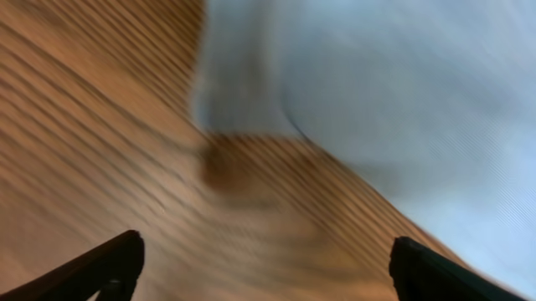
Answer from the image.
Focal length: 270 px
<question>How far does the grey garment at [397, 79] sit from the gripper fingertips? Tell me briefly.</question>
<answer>Distance is 0.086m.</answer>
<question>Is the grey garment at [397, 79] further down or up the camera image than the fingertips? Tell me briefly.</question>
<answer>In the camera image, the grey garment at [397, 79] appears further up.</answer>
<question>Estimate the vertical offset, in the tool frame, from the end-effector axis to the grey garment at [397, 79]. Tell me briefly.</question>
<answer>The gripper should go 0.049m up.</answer>
